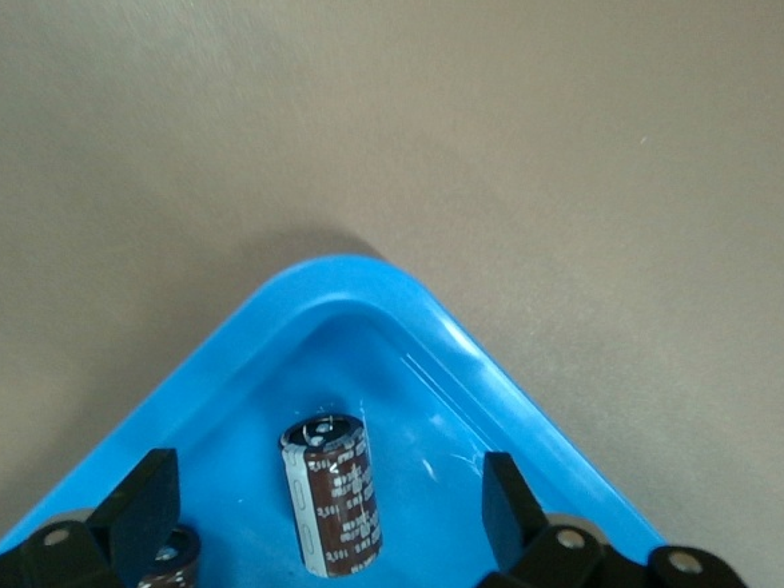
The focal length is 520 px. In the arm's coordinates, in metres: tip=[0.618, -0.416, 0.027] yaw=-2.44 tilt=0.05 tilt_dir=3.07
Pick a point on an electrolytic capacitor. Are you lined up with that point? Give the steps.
Electrolytic capacitor: pixel (331, 493)
Going straight down, the gripper lands at: (331, 469)
Offset right in the image ≈ -0.001 m
Offset up in the image ≈ -0.009 m
Image right, in the arm's axes = (cos(yaw), sin(yaw)) = (cos(-2.44), sin(-2.44)) = (-0.764, -0.645)
Image up, in the arm's axes = (-sin(yaw), cos(yaw)) = (0.645, -0.764)
Move = offset right * image right + offset up * image up = -0.001 * (-0.764, -0.645) + (-0.009) * (0.645, -0.764) = (-0.005, 0.008) m
New position = tip + move = (0.618, -0.416) + (-0.005, 0.008) = (0.613, -0.408) m
Length of the move = sqrt((-0.005)^2 + 0.008^2) = 0.009 m
Lined up (within 0.02 m)? 0.009 < 0.02, so yes
